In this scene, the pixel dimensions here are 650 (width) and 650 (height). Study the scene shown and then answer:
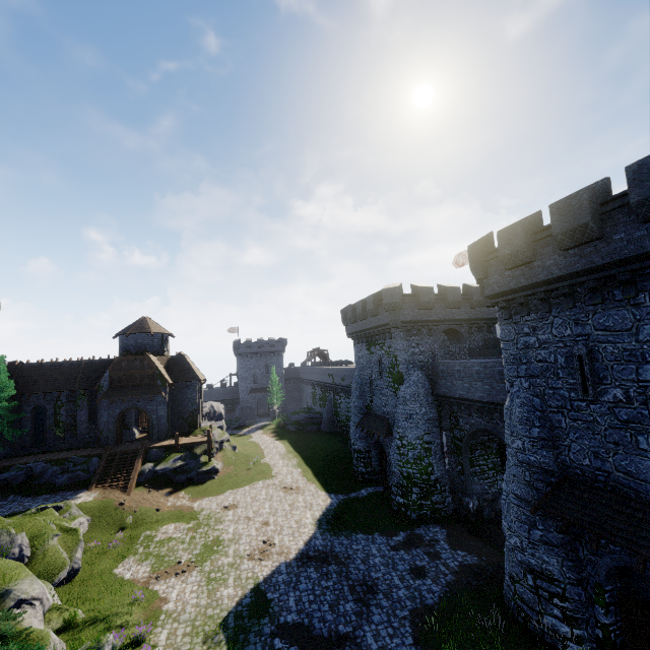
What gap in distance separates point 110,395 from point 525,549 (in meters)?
35.8

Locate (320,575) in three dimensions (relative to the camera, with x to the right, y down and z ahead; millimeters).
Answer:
(-245, 13396, 17391)

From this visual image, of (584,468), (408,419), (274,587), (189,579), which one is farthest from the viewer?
(408,419)

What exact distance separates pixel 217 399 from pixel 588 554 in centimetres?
6896

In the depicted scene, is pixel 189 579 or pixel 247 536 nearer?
pixel 189 579

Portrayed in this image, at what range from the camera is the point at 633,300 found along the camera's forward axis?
10.7m

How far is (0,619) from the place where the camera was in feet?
37.2

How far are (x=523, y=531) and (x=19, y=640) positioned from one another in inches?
769

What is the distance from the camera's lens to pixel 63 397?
3456 cm

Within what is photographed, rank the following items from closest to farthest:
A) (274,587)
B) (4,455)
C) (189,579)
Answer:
(274,587), (189,579), (4,455)

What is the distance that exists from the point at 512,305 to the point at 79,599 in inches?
1023

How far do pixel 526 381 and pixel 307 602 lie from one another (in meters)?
14.6

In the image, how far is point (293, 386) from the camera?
3024 inches

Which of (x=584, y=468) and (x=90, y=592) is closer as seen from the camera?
(x=584, y=468)

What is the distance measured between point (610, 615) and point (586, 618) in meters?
0.92

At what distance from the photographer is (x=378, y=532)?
21750 millimetres

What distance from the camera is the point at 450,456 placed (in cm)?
2517

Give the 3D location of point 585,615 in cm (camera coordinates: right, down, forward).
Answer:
(991, 1107, 1237)

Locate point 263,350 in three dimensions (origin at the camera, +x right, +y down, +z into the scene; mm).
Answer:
(-13719, 5782, 72562)

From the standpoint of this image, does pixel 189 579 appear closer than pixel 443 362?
Yes

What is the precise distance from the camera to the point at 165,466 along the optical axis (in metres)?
29.6

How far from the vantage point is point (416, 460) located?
77.9 ft

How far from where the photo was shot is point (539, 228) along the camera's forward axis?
13359mm
